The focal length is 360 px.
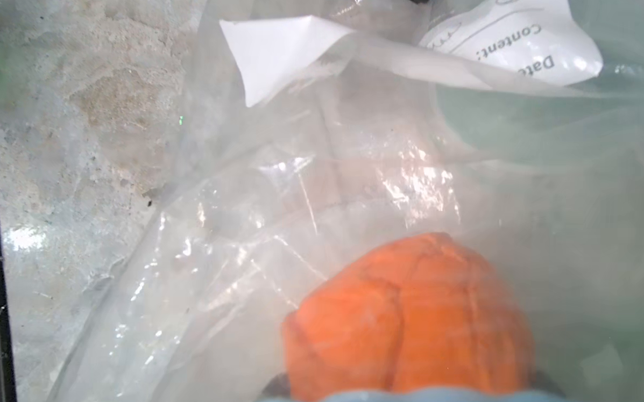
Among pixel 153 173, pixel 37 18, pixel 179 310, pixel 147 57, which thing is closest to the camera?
pixel 179 310

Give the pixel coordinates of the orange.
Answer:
(408, 319)

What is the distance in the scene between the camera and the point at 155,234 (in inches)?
8.36

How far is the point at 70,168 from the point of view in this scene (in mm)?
247

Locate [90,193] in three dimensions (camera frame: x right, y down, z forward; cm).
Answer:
(-12.4, -0.5, 23.6)

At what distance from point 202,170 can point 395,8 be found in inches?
5.14

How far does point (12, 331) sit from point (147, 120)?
11.9 centimetres

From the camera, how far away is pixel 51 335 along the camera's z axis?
0.219 m

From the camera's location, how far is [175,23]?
25.0cm

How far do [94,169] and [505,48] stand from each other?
230mm

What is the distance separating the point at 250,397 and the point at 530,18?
0.643 feet

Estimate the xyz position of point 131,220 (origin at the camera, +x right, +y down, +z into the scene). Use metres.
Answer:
(-0.097, 0.009, 0.221)

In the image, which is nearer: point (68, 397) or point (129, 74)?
point (68, 397)

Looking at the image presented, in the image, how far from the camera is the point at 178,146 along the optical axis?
22.3cm

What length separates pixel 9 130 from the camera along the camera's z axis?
0.893 ft

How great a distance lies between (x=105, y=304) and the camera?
0.697 feet

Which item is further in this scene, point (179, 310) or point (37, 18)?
point (37, 18)

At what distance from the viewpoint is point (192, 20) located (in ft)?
0.804
